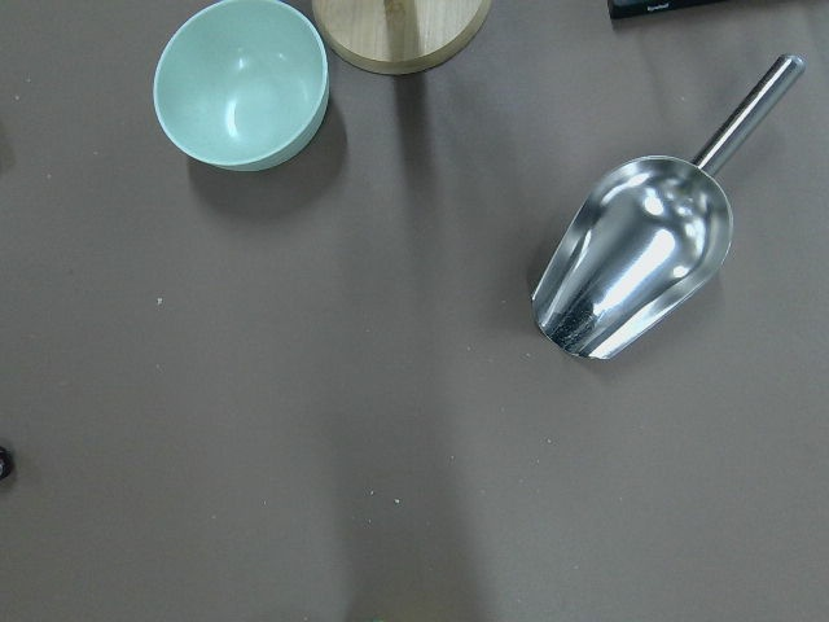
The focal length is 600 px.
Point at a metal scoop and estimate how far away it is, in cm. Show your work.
Location: (645, 240)
Edge pixels: (641, 158), (723, 258)
Apparent size = √((723 - 641)² + (258 - 158)²) = 129 px
Actual size ≈ 8.7 cm
Distance = focal length · actual size / apparent size = 600 · 8.7 / 129 = 40.5 cm
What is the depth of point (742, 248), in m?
0.429
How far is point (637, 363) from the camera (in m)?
0.427
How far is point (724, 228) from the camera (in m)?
0.394
